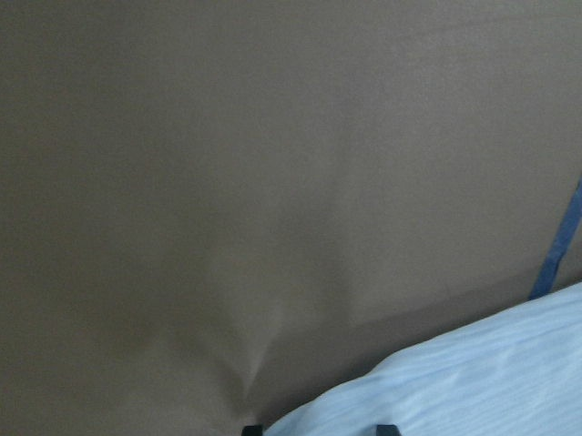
Which object lies further away from the lens, the spot at pixel 134,211 or the spot at pixel 570,81?
the spot at pixel 570,81
From the spot at pixel 421,282, how far is the spot at pixel 134,211 in cm?
11.9 cm
Depth estimate for the spot at pixel 234,331, please. Measure in cm.
16.1 cm
Which is farther out, the spot at pixel 421,282 or the spot at pixel 56,376?
the spot at pixel 421,282
The spot at pixel 352,177 closer than 8.7 cm to the lens? Write 1 for yes and 0 for no.
0
